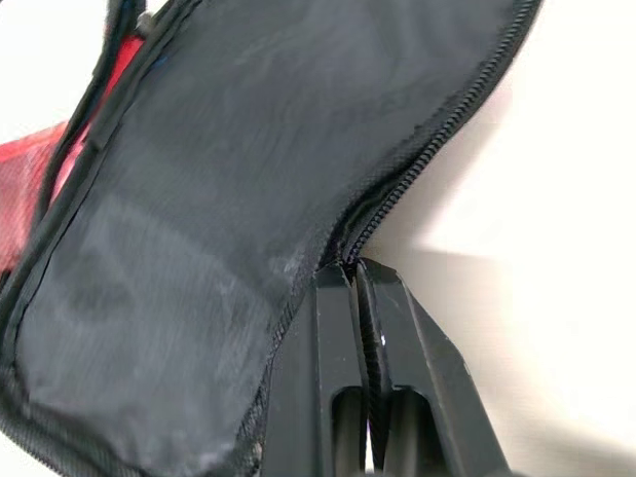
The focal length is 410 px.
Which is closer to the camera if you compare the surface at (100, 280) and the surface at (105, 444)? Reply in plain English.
Looks like the surface at (105, 444).
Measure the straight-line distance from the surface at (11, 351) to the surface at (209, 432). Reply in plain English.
Estimated: 98 millimetres.
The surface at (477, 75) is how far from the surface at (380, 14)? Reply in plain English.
About 45 millimetres, straight-line.
